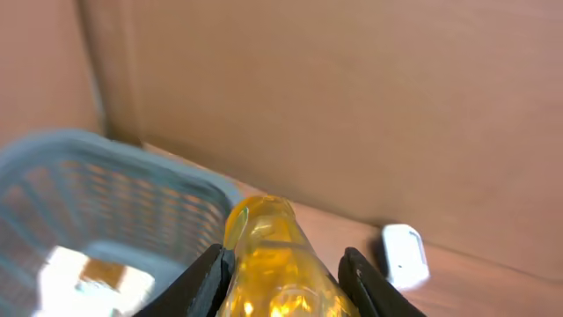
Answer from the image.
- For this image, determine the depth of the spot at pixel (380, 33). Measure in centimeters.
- Roughly 43.2 centimeters from the viewpoint.
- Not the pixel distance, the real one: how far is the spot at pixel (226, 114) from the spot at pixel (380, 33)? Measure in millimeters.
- Straight line: 334 millimeters.
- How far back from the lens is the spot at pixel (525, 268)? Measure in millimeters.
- Depth: 783 millimeters.
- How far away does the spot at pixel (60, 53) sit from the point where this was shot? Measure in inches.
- I'd estimate 21.0 inches.
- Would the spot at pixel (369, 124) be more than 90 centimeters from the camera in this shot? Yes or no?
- No.
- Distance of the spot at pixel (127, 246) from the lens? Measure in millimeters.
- The depth is 523 millimeters.
